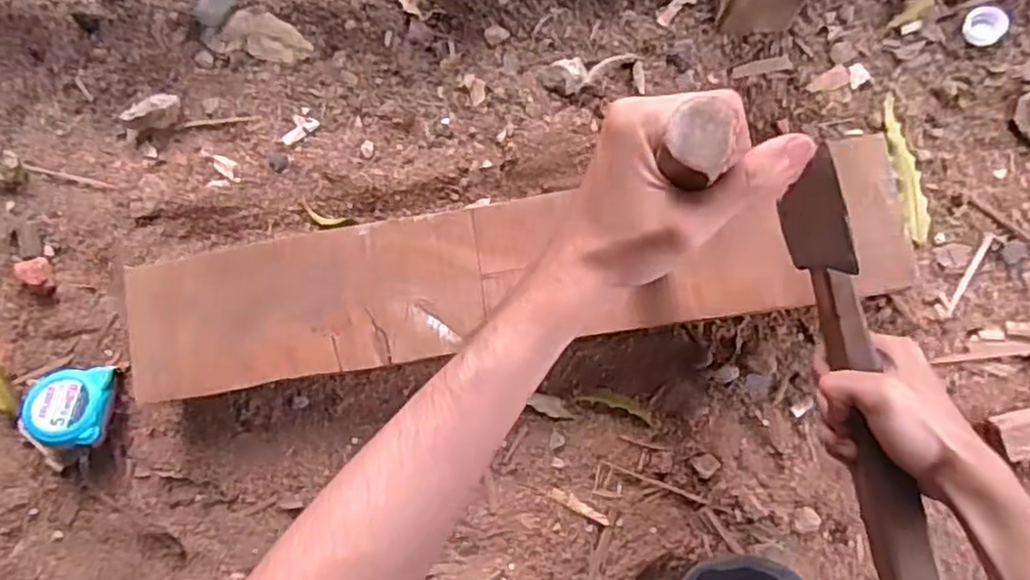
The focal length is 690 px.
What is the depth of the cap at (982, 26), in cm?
56.9
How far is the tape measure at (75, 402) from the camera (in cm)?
58.7
